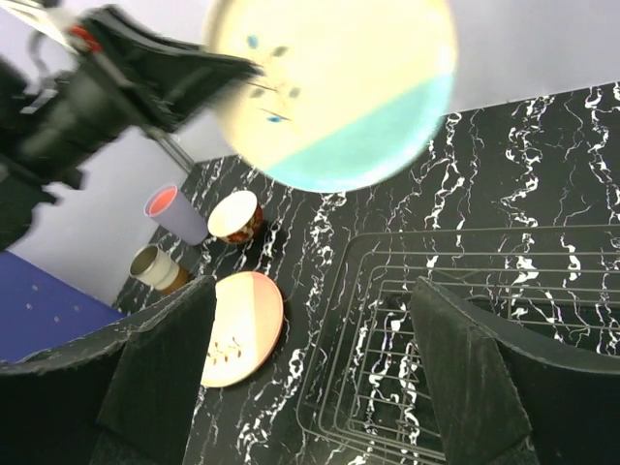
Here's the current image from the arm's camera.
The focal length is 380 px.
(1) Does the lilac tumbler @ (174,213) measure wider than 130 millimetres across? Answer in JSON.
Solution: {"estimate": false}
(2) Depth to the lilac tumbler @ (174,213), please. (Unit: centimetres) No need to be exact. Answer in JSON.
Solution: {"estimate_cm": 79}
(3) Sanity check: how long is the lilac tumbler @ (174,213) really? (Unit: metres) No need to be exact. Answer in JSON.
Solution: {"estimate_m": 0.14}
